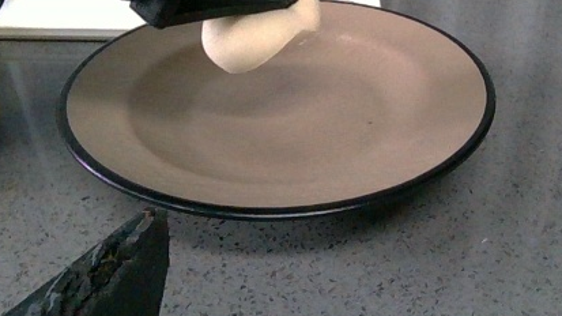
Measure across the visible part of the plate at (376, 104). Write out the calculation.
True size ≈ 20.5 cm
Edges: (66, 144), (489, 84)
Apparent size = sqrt((489 - 66)^2 + (144 - 84)^2) = 427 px
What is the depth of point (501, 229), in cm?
25.8
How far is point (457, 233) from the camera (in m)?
0.255
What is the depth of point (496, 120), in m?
0.345
